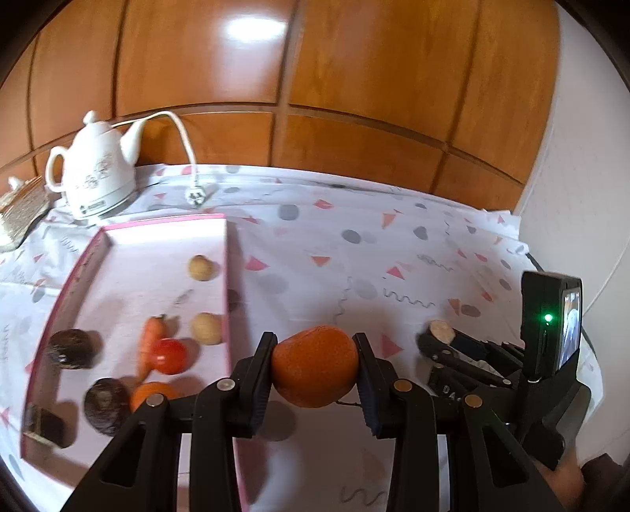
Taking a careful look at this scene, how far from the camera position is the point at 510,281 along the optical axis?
35.9 centimetres

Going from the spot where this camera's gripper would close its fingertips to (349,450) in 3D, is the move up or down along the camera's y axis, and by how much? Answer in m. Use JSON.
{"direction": "down", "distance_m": 0.090}

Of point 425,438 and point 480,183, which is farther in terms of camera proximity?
point 480,183

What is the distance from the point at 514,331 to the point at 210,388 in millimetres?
382

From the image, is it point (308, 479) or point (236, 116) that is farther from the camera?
point (236, 116)

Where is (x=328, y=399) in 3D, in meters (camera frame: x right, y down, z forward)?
(0.007, 0.053, 0.092)

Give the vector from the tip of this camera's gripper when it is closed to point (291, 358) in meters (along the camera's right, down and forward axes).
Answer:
(-0.008, -0.001, -0.038)

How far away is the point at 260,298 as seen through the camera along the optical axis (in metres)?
0.230

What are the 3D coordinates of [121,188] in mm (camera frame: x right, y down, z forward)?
(-334, -151, 306)

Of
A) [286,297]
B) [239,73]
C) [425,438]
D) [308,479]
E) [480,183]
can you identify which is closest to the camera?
[425,438]

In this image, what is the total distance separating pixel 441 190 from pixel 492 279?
0.931 ft

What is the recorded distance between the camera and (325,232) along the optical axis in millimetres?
350

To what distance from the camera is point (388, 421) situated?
0.064m

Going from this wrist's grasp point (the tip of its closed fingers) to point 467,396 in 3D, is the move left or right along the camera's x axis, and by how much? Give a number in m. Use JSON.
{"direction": "right", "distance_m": 0.056}

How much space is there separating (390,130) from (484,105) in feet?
0.925

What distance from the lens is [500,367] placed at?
159mm

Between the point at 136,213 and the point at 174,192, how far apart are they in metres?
0.102

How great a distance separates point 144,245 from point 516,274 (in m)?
0.672

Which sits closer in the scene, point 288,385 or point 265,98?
point 288,385

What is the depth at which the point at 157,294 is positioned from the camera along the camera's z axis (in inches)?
8.13

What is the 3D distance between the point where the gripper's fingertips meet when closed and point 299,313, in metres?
0.098

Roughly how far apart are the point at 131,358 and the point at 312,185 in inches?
16.93

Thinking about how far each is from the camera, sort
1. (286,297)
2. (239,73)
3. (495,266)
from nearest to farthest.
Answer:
1. (286,297)
2. (239,73)
3. (495,266)

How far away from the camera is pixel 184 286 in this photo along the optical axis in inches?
8.67

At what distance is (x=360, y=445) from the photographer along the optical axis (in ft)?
0.459

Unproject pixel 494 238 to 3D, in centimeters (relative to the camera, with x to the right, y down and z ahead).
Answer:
(41.7, -8.1, 43.3)

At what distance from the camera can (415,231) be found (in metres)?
0.393
